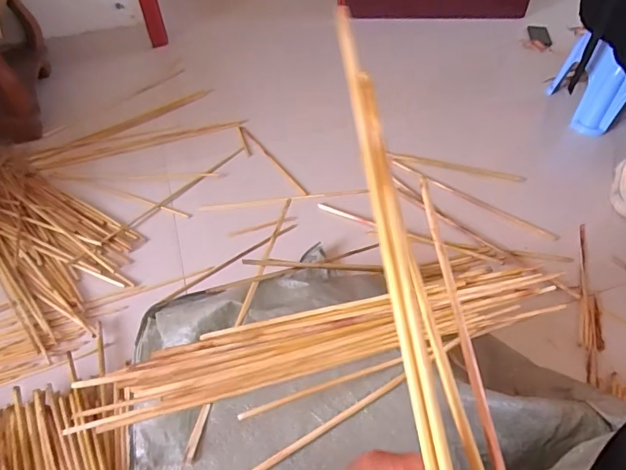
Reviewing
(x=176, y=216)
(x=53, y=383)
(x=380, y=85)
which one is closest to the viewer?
(x=53, y=383)

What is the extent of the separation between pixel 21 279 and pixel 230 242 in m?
0.477

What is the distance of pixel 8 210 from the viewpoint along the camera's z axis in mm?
1092

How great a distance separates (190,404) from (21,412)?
0.435m

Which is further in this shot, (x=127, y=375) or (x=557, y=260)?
(x=557, y=260)

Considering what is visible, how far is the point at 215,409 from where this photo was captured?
0.551m

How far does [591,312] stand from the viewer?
92.3 cm

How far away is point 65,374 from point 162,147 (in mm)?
724

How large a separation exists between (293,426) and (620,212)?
1.036 metres

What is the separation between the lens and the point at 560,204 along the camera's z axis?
3.831 ft

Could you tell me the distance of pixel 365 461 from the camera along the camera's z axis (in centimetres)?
31.4

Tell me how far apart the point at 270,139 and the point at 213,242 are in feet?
1.369

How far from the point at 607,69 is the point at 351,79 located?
123.4 cm

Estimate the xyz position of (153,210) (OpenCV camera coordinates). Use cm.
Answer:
(-42.9, -6.6, 114.4)

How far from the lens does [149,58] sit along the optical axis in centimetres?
166.9

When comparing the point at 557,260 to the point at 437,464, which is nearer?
the point at 437,464

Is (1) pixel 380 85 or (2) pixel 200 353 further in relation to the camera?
(1) pixel 380 85

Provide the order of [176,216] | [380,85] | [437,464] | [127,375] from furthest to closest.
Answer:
[380,85], [176,216], [127,375], [437,464]

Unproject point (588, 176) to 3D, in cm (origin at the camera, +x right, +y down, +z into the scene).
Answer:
(79.3, -16.8, 122.3)

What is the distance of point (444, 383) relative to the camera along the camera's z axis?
35.1 centimetres

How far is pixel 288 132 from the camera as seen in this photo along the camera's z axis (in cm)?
134.2

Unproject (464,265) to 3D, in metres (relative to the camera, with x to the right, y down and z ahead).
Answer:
(0.360, 0.073, 1.009)

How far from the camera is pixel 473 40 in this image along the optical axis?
5.641 ft
